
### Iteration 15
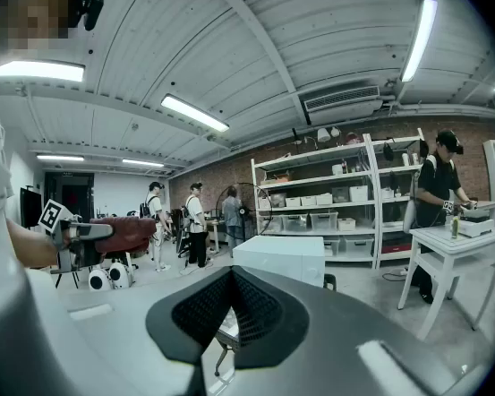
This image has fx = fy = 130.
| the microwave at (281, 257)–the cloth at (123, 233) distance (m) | 0.59 |
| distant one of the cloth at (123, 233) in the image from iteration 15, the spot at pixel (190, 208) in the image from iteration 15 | spot at pixel (190, 208) in the image from iteration 15 |

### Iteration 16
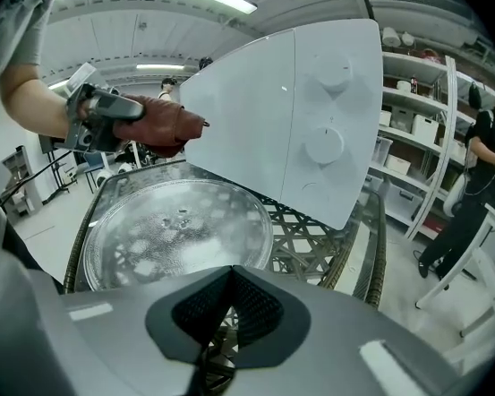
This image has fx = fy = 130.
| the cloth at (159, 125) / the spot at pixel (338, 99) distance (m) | 0.22 |
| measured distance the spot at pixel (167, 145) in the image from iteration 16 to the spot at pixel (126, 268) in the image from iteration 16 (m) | 0.17 |
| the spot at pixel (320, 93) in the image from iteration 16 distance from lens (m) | 0.12 |
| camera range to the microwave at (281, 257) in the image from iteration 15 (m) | 0.58 |
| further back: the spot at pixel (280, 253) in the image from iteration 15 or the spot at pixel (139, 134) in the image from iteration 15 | spot at pixel (139, 134) in the image from iteration 15 |
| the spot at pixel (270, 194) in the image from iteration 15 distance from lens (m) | 3.03 |
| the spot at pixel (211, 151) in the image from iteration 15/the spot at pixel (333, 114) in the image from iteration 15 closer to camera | spot at pixel (333, 114) in the image from iteration 15 |
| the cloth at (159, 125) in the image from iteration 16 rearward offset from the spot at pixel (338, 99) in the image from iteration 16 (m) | 0.05 |
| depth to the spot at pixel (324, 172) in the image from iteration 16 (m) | 0.15 |
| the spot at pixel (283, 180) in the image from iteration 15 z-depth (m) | 2.36 |
